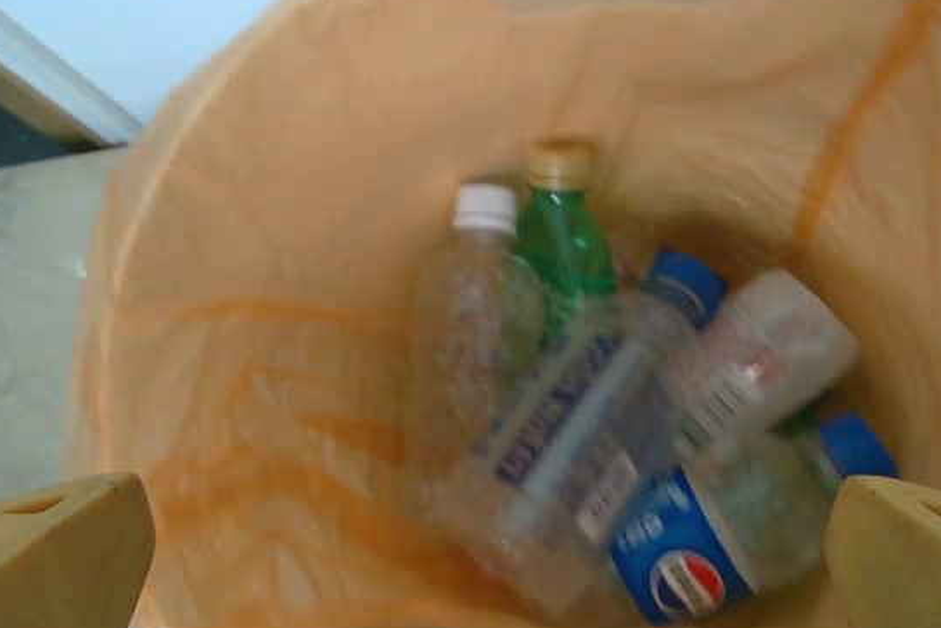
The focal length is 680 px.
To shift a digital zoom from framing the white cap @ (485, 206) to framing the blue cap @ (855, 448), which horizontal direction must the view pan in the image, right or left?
right

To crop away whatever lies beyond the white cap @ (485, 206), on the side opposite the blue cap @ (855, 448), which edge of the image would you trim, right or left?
left

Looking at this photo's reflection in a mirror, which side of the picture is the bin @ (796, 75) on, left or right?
left

